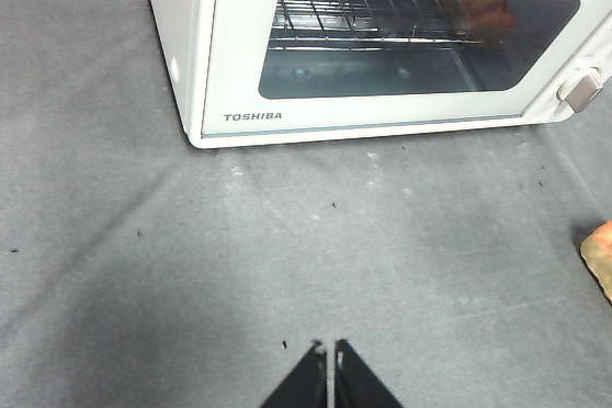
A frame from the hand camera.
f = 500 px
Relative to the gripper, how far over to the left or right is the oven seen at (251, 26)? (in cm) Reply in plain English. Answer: Lining my fingers up with the oven seen at (251, 26) takes a sideways move of 4.3 cm to the left.
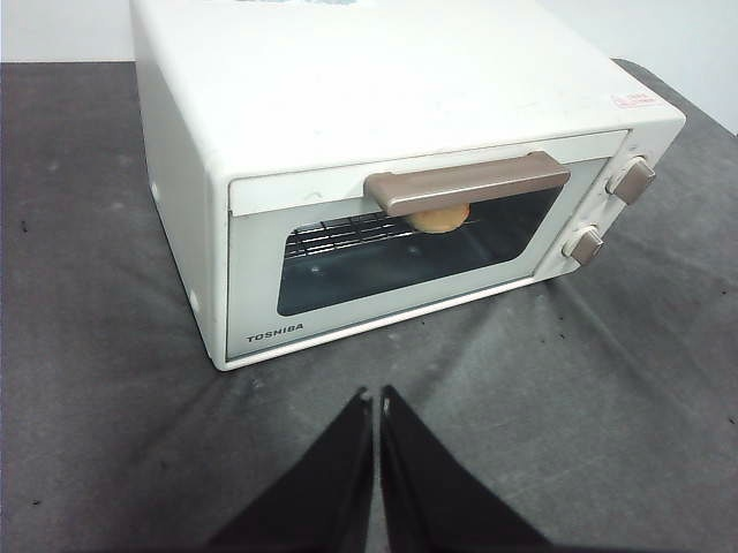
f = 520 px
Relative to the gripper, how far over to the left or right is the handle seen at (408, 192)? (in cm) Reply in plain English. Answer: Lining my fingers up with the handle seen at (408, 192) takes a sideways move of 1.7 cm to the right.
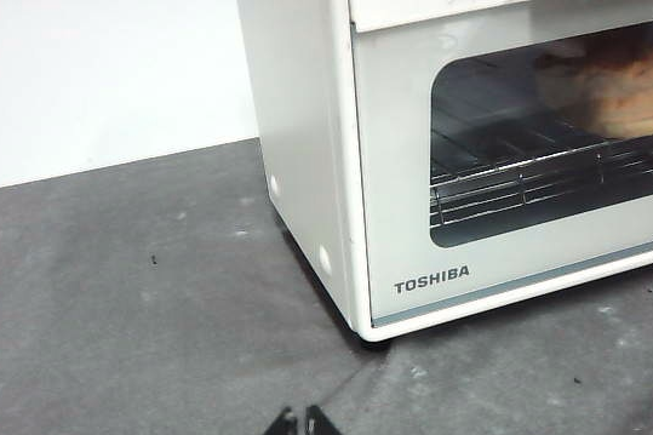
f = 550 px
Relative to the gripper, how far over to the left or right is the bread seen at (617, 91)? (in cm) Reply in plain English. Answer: Lining my fingers up with the bread seen at (617, 91) takes a sideways move of 16.1 cm to the right.
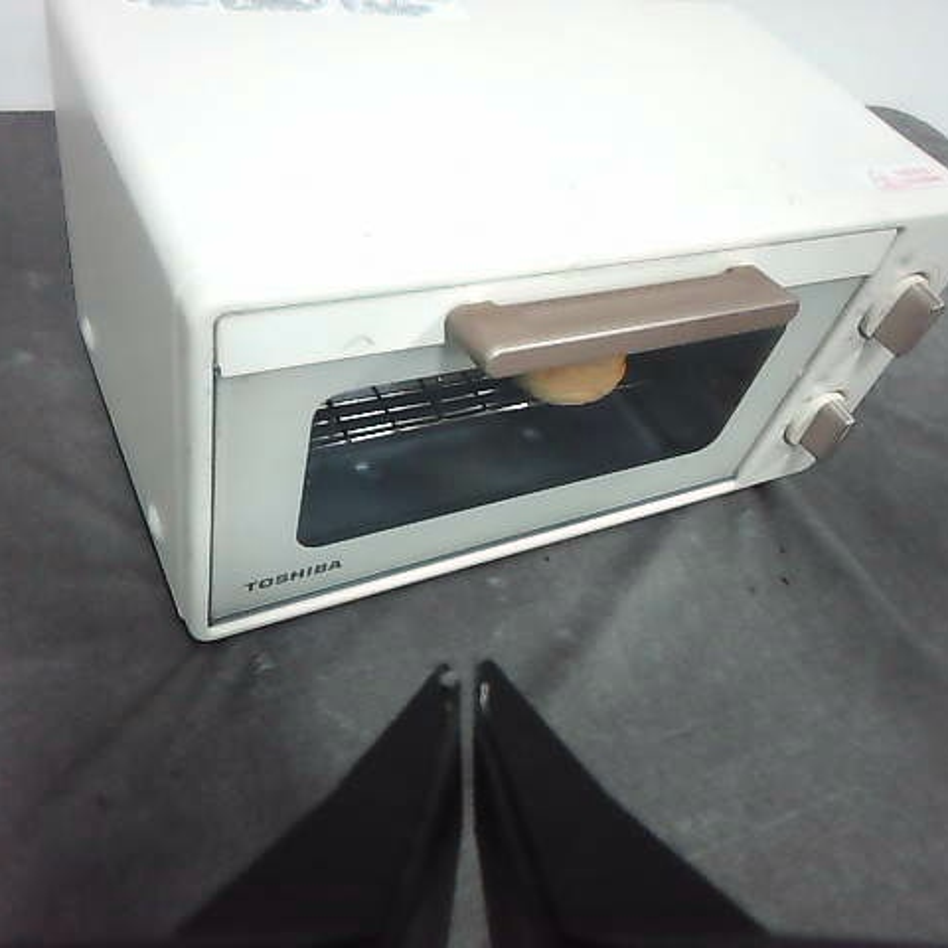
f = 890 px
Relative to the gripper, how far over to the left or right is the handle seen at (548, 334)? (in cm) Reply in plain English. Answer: Lining my fingers up with the handle seen at (548, 334) takes a sideways move of 2.5 cm to the right.
